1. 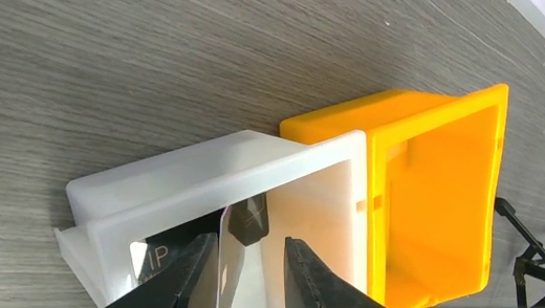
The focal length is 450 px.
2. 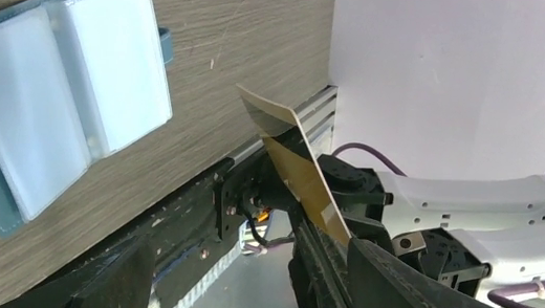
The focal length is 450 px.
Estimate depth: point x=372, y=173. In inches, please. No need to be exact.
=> approximately 19 inches
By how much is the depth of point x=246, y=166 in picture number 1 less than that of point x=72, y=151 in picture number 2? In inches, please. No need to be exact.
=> 3 inches
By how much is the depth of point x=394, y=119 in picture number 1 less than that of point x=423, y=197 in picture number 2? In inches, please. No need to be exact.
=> 10 inches
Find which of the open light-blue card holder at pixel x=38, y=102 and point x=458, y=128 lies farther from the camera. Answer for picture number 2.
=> point x=458, y=128
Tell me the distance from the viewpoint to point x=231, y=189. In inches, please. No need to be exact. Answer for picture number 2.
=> approximately 19 inches
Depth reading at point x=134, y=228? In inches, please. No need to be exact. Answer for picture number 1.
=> approximately 5 inches
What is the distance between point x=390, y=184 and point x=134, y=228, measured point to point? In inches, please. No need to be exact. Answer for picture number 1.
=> approximately 9 inches
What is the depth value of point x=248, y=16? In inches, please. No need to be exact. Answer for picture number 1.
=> approximately 10 inches
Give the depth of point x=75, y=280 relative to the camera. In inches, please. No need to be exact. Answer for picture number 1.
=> approximately 8 inches
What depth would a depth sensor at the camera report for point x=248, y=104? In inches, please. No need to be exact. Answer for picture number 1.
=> approximately 10 inches
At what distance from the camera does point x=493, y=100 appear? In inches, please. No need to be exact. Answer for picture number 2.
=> approximately 27 inches
